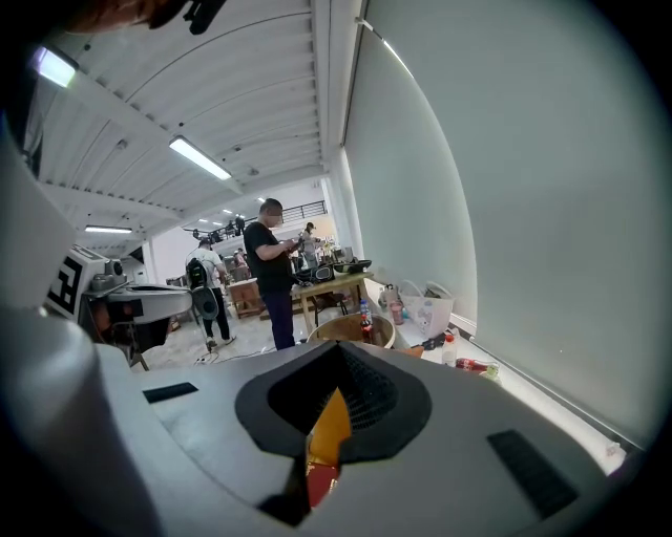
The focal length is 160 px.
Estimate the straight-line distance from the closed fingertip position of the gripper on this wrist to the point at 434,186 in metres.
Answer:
0.87

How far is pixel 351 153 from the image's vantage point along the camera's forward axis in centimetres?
183.1

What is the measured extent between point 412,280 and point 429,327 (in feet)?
1.37

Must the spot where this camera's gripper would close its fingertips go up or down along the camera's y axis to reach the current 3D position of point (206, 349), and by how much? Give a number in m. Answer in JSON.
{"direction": "down", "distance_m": 1.319}

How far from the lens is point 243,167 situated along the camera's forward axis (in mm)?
2464

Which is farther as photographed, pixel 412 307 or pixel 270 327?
pixel 270 327

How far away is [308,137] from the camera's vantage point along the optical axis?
2.19 metres

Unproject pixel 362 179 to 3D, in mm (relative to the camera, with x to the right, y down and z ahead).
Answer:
(289, -955, 1688)

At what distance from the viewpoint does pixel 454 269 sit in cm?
70.1

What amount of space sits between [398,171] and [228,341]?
123.61 inches

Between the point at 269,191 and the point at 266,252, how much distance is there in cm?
277.5

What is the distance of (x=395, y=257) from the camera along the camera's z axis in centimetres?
137.0

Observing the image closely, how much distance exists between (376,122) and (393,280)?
1.40m

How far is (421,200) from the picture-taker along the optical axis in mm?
819

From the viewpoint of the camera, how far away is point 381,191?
4.327 feet

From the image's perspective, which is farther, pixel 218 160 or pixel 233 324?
pixel 233 324

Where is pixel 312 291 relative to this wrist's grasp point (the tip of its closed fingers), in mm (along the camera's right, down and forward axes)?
(-216, 194, 1294)

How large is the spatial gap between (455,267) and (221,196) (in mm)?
4382

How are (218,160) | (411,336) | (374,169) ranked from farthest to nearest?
(218,160) > (374,169) > (411,336)

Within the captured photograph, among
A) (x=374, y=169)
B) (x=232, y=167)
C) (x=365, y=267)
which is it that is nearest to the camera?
(x=374, y=169)

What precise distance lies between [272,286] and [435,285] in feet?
3.94

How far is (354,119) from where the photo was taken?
4.484 ft

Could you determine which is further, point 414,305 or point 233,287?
point 233,287

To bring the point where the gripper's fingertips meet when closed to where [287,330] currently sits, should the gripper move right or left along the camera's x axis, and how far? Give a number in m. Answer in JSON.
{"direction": "left", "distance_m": 0.452}

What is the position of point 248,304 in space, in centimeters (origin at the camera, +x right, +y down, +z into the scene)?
(-210.2, 97.6, 342.3)

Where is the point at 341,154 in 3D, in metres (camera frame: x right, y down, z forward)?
(0.065, -1.637, 2.129)

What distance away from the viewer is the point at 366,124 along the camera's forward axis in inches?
45.17
